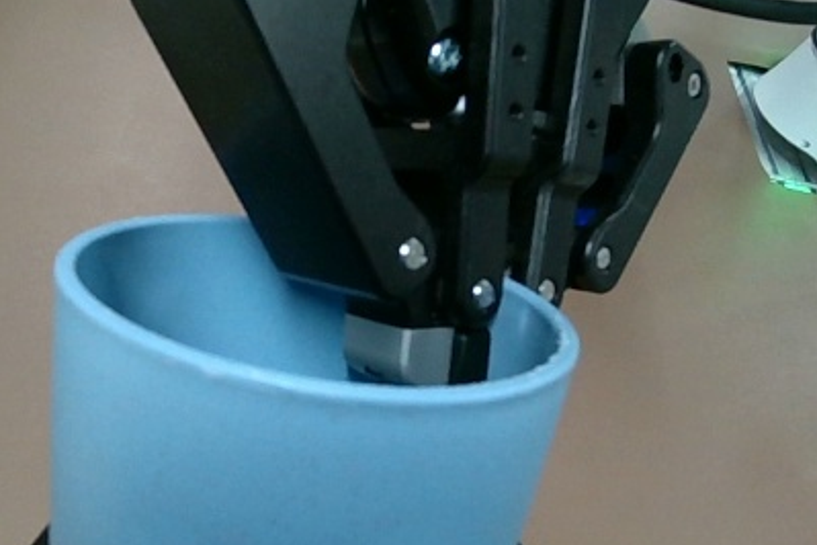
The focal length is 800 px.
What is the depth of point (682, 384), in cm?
62.3
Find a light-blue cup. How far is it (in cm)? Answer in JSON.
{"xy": [281, 539], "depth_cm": 10.0}
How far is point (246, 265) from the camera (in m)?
0.148
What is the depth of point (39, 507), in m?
0.466
